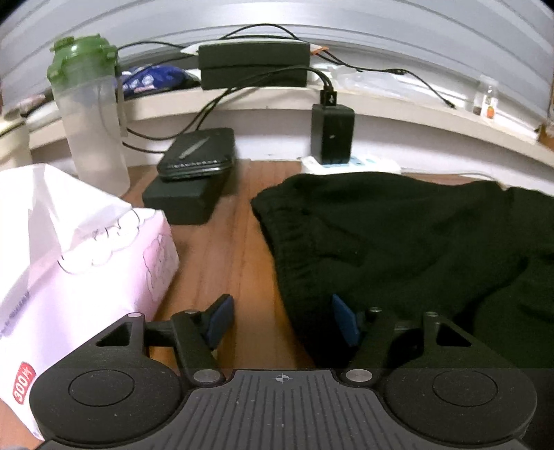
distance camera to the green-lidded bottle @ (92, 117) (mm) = 204
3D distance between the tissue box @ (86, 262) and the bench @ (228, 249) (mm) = 119
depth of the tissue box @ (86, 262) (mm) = 114
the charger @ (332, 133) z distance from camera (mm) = 265
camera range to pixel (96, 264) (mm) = 116
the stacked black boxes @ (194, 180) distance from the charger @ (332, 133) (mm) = 154
